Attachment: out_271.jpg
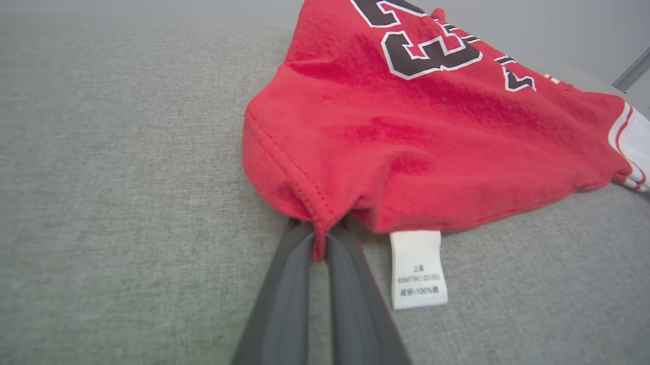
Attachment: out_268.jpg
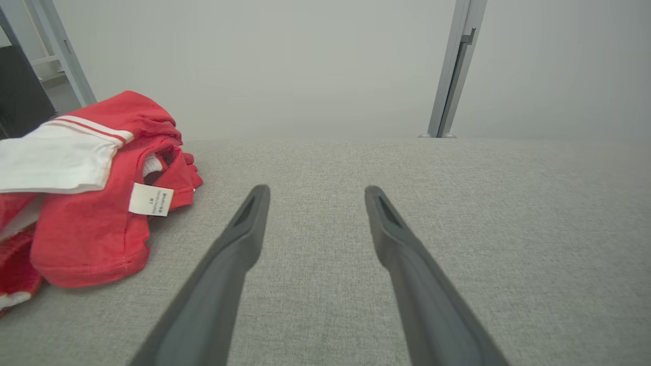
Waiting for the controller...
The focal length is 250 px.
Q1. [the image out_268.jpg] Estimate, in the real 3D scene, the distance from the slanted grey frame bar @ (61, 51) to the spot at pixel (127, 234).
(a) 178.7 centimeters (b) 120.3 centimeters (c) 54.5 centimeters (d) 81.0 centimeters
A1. (d)

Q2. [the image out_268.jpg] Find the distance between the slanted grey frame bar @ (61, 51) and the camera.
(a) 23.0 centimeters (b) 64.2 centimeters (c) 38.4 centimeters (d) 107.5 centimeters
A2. (b)

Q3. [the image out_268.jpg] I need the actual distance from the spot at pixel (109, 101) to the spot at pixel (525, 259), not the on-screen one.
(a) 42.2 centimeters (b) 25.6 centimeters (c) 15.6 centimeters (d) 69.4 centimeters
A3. (a)

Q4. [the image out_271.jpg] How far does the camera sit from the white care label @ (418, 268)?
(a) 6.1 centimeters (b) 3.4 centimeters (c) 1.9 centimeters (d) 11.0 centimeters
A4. (d)

